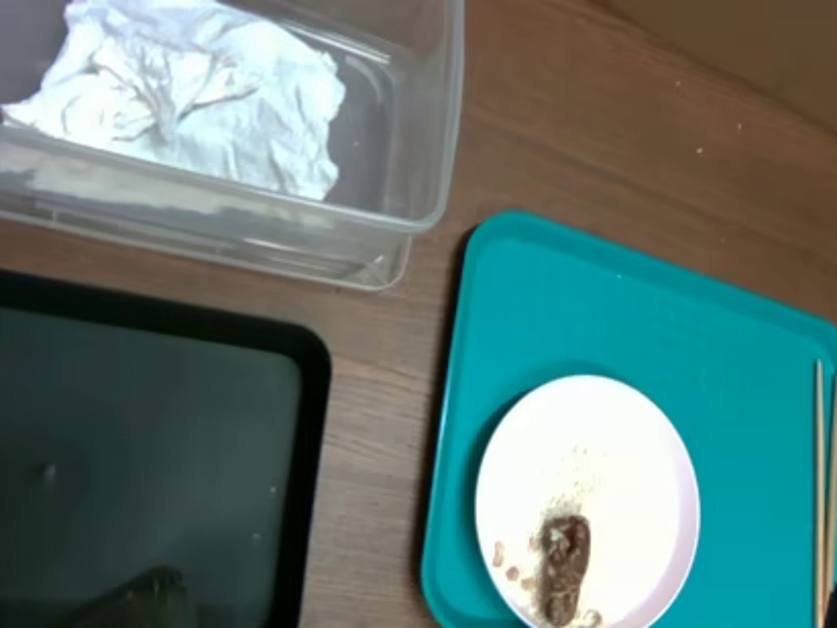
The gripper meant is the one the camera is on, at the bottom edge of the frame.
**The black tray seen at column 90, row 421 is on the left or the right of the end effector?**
Left, no doubt.

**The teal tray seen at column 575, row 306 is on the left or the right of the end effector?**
Right, no doubt.

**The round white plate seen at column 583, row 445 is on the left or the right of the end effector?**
Right, no doubt.

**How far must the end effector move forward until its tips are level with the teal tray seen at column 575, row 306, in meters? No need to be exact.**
Something like 0.41 m.

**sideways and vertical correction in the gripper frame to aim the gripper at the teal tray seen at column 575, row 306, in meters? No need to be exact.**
Go 0.05 m right and 0.11 m down.

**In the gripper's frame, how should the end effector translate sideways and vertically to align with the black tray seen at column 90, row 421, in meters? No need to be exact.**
Shift 0.23 m left and 0.11 m down.

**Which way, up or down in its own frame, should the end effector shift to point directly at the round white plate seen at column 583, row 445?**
Move down.

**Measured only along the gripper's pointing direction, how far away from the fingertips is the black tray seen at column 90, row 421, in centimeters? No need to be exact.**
Roughly 24 cm.

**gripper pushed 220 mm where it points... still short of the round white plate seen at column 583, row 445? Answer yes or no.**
Yes.

